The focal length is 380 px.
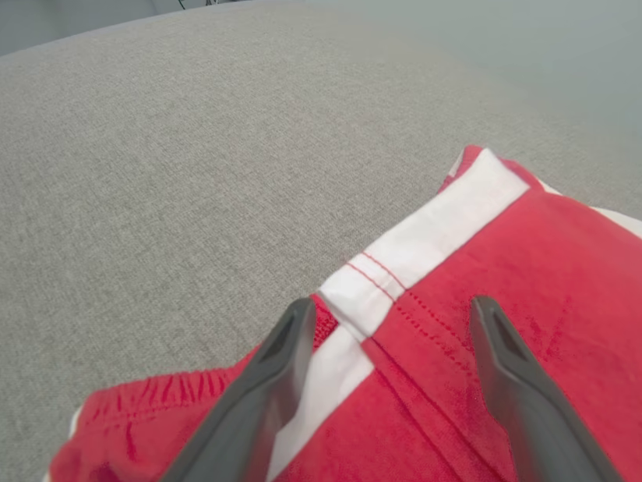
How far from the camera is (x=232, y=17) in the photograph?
0.414 metres

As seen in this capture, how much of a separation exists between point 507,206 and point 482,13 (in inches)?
23.77

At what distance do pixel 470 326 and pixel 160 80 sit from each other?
0.292 metres

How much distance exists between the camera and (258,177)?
0.701ft

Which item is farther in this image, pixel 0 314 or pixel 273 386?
pixel 0 314

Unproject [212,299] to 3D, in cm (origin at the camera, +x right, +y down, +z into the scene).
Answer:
(-4.3, 2.4, 16.3)

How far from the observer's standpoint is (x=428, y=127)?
24.6 cm

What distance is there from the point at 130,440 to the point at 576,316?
118 mm

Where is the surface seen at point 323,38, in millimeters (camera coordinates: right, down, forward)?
(4, -183, 367)

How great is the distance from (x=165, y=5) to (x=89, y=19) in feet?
0.852

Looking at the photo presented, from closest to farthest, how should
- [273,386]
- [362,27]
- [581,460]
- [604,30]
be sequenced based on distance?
1. [581,460]
2. [273,386]
3. [362,27]
4. [604,30]

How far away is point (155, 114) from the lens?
0.268 meters

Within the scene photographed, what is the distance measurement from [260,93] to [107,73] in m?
0.123

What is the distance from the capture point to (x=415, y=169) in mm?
213

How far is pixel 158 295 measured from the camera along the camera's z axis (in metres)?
0.168

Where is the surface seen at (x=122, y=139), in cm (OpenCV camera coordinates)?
(-11.4, -5.9, 25.0)

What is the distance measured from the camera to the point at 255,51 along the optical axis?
0.336 metres

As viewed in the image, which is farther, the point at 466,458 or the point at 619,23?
the point at 619,23

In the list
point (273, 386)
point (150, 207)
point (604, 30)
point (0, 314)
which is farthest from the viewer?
point (604, 30)

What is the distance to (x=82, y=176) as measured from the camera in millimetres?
229

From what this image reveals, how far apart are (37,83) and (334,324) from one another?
0.331m

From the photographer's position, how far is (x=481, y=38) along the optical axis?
0.590 m

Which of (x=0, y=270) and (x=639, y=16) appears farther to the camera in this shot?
(x=639, y=16)
